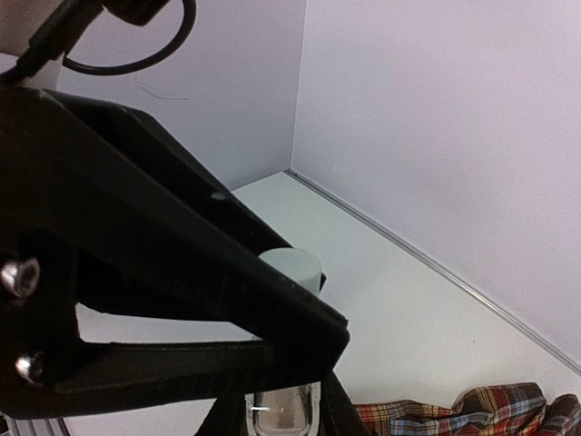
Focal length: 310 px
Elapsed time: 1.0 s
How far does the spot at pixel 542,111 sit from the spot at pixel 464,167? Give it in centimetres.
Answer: ~19.4 cm.
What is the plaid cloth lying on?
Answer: The plaid cloth is lying on a white surface.
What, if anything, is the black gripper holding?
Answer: It is holding a small clear bottle with a white cap.
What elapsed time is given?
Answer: 1.0 s
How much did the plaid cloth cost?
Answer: The photo can't show what the cloth cost, so I can't tell.
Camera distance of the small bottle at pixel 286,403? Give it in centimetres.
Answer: ~7.4 cm.
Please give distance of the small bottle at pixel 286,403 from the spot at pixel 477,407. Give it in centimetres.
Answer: ~45.5 cm.
